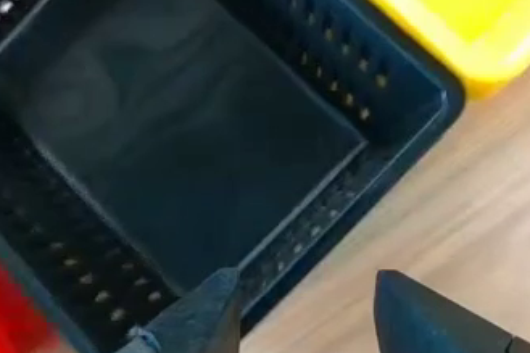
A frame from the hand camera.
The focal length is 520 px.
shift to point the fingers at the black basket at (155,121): 2.4 inches to the left, 0.4 inches up
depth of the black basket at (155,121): 9.1 inches
